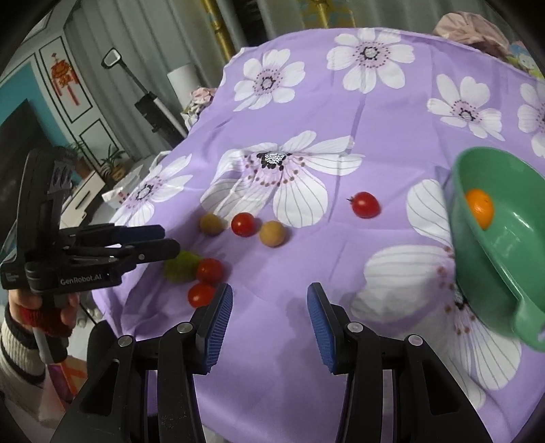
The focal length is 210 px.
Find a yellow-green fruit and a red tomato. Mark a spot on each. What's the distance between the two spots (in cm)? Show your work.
Yellow-green fruit: pixel (271, 232), depth: about 20.9 cm
Red tomato: pixel (243, 225), depth: about 22.9 cm
Gap across the image: about 3.2 cm
Depth gap = 22.9 - 20.9 = 2.0 cm
Straight-line distance = sqrt(gap across the image^2 + depth gap^2) = sqrt(3.2^2 + 2.0^2) = 3.8 cm
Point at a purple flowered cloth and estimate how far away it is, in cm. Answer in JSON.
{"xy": [315, 117], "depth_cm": 39.6}
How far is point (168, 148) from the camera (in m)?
1.65
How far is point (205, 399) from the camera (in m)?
0.13
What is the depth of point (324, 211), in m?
0.23
